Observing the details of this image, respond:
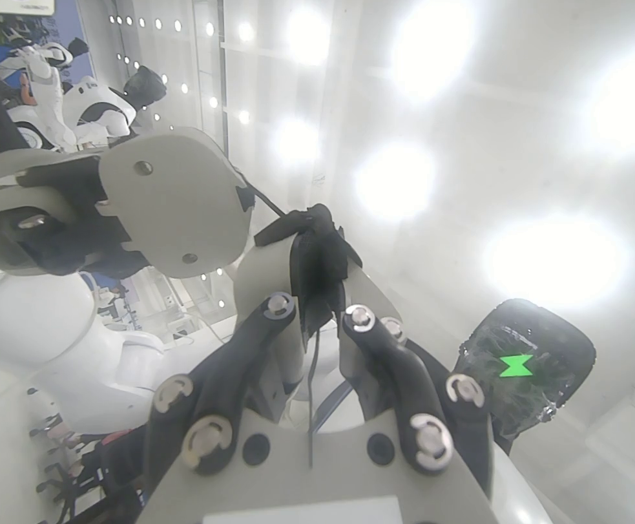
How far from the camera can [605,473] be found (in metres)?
3.321

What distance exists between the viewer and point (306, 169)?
5002 mm

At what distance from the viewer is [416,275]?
431.3 cm

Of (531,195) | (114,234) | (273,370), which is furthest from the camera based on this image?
(531,195)

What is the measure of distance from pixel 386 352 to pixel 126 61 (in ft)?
26.788

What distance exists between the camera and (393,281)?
4681 millimetres

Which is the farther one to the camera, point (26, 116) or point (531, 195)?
point (531, 195)

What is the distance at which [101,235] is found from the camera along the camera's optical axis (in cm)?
11.5

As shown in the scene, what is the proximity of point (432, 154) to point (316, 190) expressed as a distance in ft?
7.177

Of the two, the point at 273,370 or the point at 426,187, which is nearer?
the point at 273,370

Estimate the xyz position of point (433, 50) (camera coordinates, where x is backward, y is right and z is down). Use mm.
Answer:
(-2857, 1228, -2235)

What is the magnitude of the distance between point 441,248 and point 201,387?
4141 mm

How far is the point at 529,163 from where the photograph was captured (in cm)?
272.9

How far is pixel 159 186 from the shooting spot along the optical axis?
0.342 feet

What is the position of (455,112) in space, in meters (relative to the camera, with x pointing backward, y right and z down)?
(-2.954, 1.484, -1.623)

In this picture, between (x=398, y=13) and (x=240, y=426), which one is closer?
(x=240, y=426)

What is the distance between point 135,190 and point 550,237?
3858 mm

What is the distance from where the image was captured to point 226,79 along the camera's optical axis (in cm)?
534.6

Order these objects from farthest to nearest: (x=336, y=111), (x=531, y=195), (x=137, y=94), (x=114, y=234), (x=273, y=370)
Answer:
(x=336, y=111)
(x=531, y=195)
(x=137, y=94)
(x=114, y=234)
(x=273, y=370)

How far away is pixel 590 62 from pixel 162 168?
335.3 centimetres

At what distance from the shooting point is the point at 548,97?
2.372m

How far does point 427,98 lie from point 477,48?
629 mm

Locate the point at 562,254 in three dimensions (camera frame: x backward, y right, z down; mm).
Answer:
(-3008, 2628, -95)
